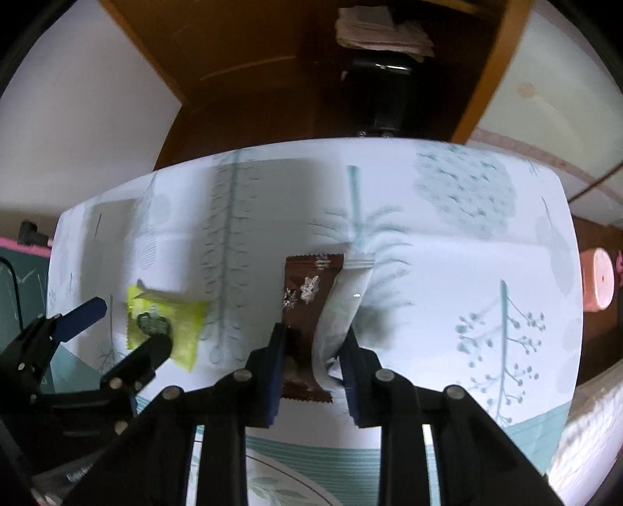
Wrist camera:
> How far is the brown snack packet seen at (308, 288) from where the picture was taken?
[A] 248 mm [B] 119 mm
[B] 119 mm
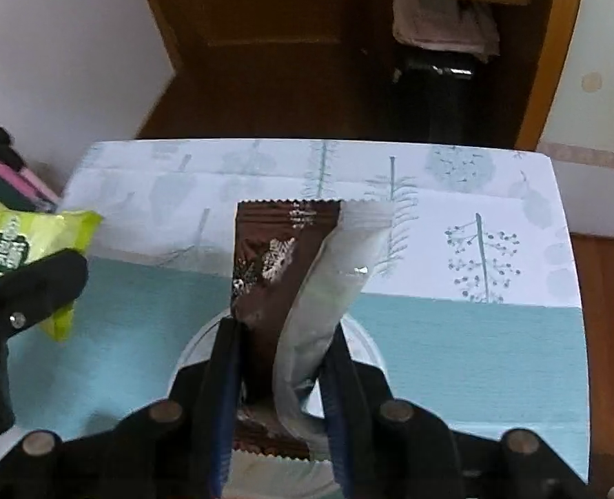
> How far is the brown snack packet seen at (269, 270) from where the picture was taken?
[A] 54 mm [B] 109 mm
[B] 109 mm
